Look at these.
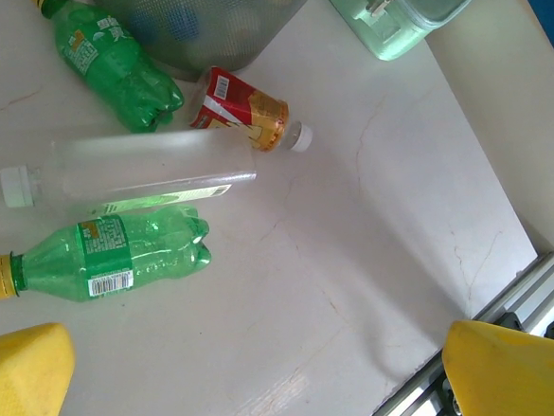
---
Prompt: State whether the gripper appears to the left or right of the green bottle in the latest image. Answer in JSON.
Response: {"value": "right"}

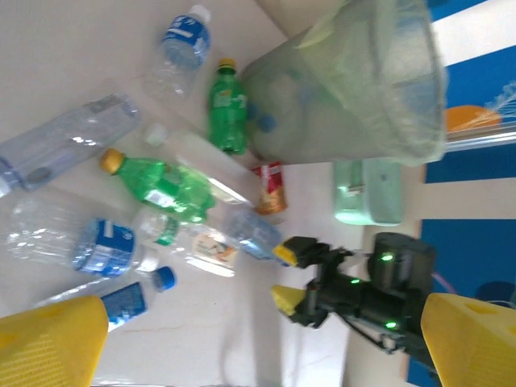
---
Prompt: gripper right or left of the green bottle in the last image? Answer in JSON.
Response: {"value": "right"}

